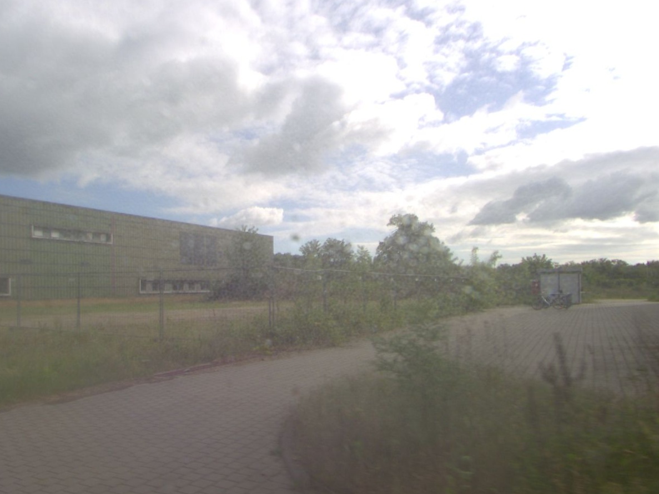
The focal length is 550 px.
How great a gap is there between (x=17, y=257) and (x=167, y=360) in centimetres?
4827

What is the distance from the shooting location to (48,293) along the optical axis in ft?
172

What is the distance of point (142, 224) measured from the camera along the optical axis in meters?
65.8

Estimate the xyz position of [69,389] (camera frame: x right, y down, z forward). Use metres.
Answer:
(-3.79, 1.99, 7.42)

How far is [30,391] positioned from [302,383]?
12.9ft

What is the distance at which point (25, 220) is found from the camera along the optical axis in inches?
1987

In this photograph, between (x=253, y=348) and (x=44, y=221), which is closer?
(x=253, y=348)

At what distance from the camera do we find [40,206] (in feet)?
171

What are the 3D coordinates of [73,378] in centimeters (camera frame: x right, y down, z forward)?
(-388, 191, 772)

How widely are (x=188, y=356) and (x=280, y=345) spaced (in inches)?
114

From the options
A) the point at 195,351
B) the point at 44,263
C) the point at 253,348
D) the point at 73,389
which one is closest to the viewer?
the point at 73,389

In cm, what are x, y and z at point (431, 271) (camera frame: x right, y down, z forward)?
(1230, 303, 6972)

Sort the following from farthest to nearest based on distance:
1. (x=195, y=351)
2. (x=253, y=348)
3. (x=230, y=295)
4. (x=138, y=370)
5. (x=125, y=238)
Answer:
(x=125, y=238) → (x=230, y=295) → (x=253, y=348) → (x=195, y=351) → (x=138, y=370)

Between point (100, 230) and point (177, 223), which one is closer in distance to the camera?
point (100, 230)

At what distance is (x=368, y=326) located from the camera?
17.7m

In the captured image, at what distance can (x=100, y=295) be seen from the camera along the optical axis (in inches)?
2313

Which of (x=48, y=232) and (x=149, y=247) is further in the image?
(x=149, y=247)

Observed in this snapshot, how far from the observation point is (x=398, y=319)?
22126 millimetres

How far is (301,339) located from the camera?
13636 mm

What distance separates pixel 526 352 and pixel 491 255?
915 inches

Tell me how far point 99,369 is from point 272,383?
290 cm

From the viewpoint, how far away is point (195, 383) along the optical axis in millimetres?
8141

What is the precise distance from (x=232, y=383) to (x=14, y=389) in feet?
10.2
